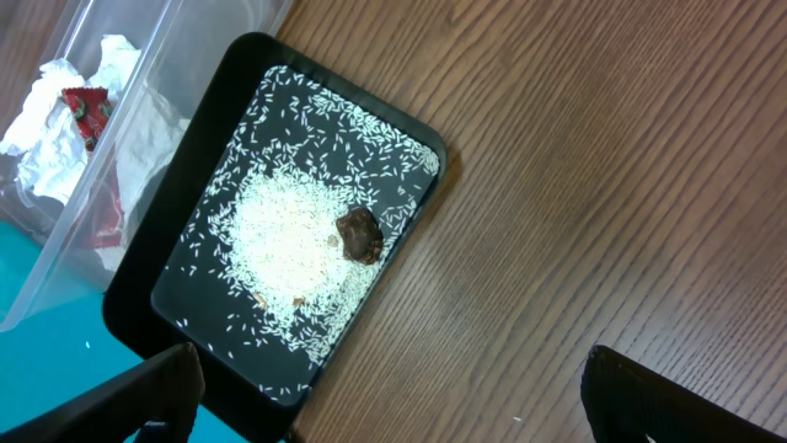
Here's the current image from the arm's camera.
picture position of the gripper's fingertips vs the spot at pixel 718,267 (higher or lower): lower
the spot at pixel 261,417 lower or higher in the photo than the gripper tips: lower
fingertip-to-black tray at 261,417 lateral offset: 4.2 inches to the left
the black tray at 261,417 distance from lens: 12.9 inches
